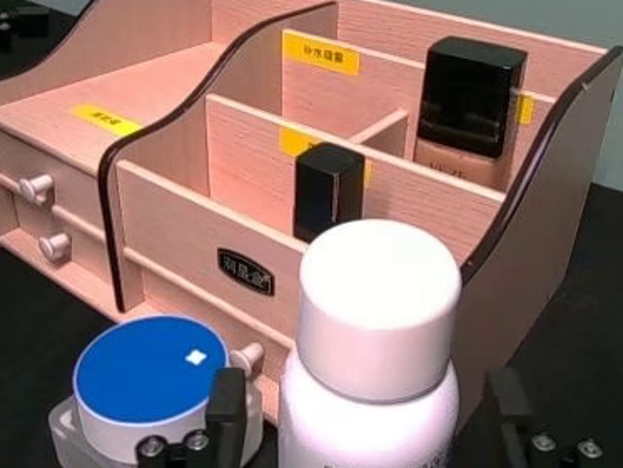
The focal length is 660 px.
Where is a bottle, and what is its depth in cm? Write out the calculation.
Pixel: (368, 391)
Endpoints: (283, 375), (457, 380)
Apparent size = √((457 − 283)² + (380 − 375)²) = 174 px
True size ≈ 3.7 cm
Distance = focal length × true size ÷ apparent size = 660 × 3.7 ÷ 174 = 14.0 cm
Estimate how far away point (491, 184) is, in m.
0.281
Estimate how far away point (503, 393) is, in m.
0.150
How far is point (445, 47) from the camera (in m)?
0.270
